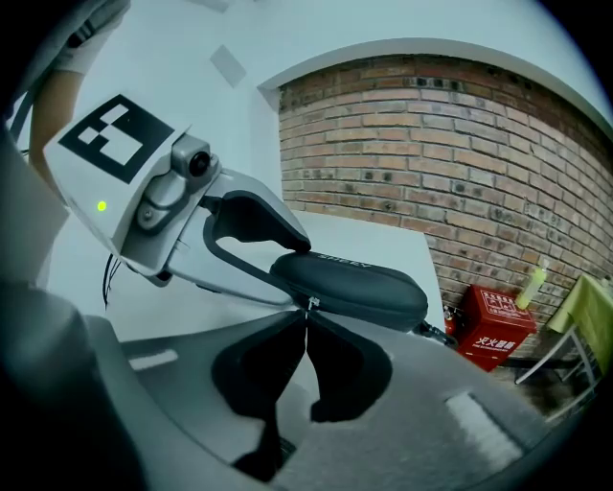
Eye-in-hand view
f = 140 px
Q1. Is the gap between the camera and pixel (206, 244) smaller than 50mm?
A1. no

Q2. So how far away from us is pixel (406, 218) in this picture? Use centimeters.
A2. Looks like 51.8cm.

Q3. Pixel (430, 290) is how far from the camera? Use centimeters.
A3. 16.5cm or so.

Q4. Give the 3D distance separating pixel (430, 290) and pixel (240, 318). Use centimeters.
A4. Just about 24.9cm.

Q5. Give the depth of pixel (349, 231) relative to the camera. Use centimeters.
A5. Roughly 36.6cm from the viewpoint.

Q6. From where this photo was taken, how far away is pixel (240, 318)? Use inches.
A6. 5.3in from the camera.

